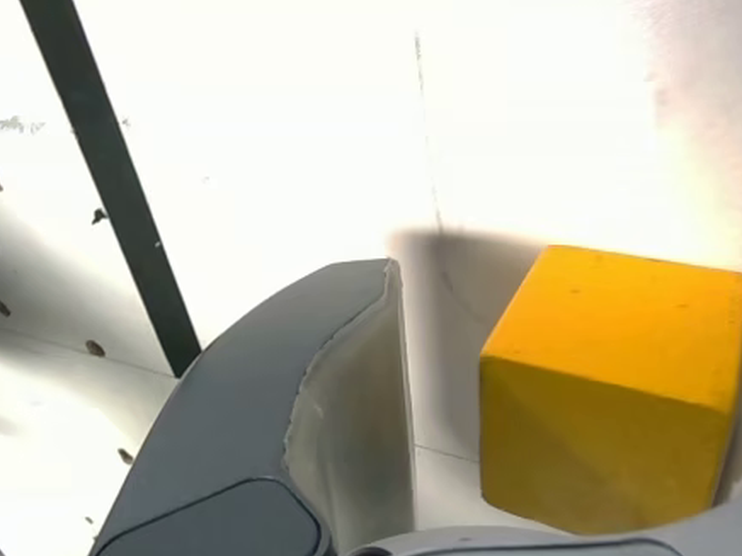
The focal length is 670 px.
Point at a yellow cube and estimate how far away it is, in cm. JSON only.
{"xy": [611, 359], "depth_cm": 10.8}
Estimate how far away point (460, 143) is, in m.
0.137
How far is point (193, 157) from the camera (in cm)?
17.3
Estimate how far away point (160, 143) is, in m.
0.176
